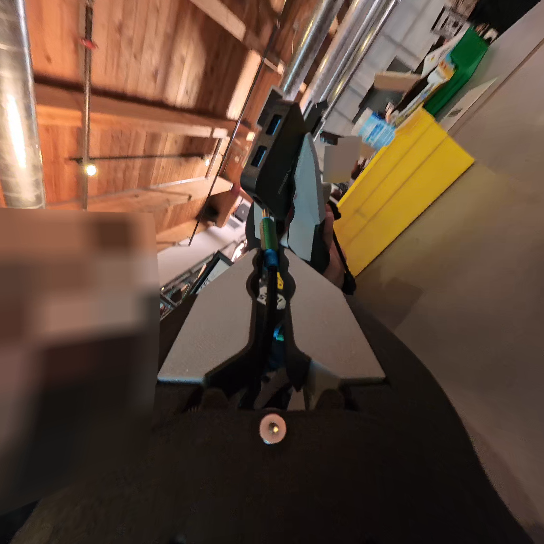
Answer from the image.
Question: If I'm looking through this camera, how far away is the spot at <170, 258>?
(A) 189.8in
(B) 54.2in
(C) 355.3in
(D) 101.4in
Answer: (A) 189.8in

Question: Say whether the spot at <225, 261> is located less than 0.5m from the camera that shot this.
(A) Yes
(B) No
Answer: (B) No

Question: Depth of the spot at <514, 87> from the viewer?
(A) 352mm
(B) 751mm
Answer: (A) 352mm

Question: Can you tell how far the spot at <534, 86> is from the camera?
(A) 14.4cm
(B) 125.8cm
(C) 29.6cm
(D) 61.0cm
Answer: (C) 29.6cm

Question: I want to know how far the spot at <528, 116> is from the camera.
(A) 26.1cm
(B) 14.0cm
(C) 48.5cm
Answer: (A) 26.1cm

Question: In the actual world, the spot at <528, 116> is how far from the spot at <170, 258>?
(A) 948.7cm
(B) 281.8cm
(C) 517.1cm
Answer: (C) 517.1cm

